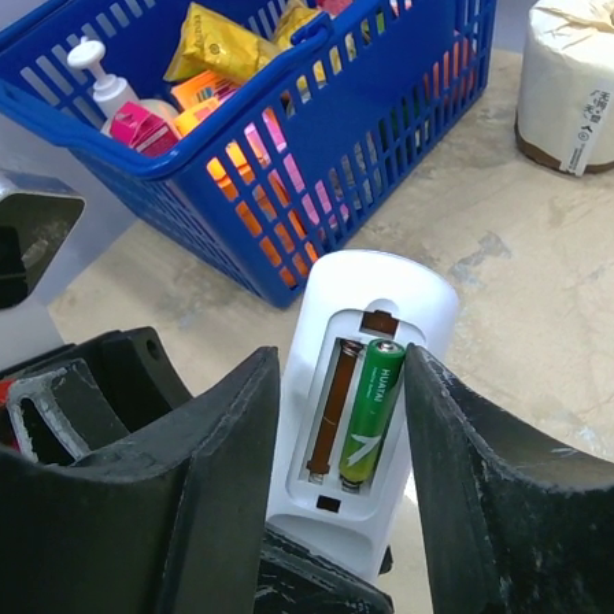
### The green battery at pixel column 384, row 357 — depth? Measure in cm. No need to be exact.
15

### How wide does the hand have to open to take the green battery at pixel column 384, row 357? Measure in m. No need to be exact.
0.01

